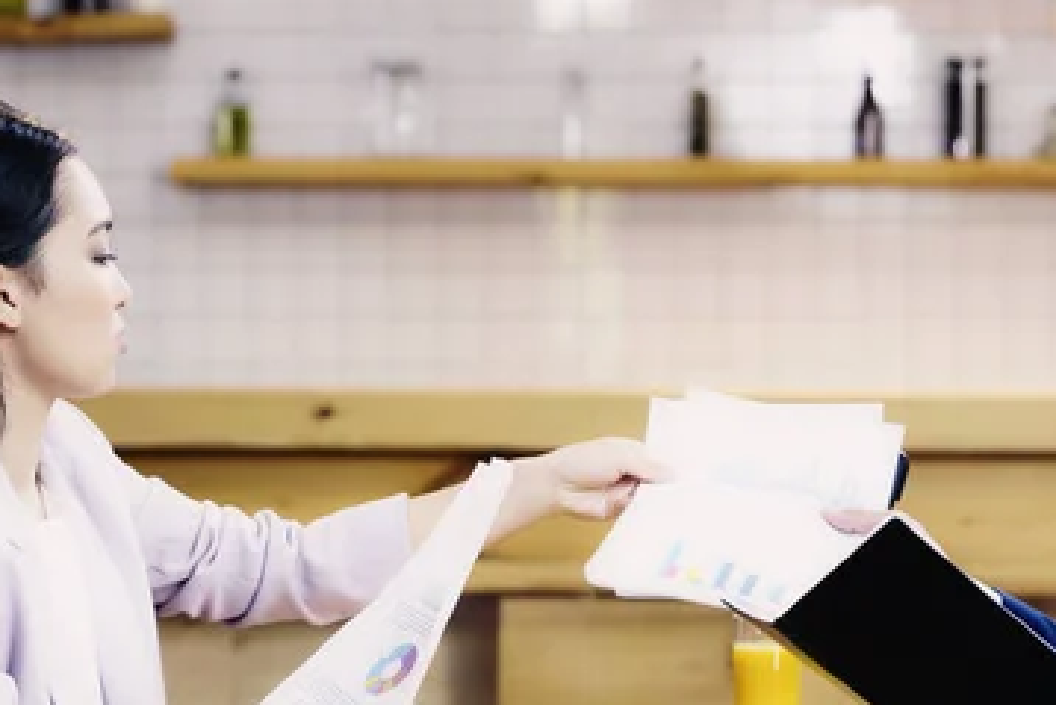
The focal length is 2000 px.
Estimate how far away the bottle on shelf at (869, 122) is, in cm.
490.6
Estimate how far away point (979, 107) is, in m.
4.922
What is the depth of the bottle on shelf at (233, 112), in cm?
490.6
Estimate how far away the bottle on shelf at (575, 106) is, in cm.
496.9
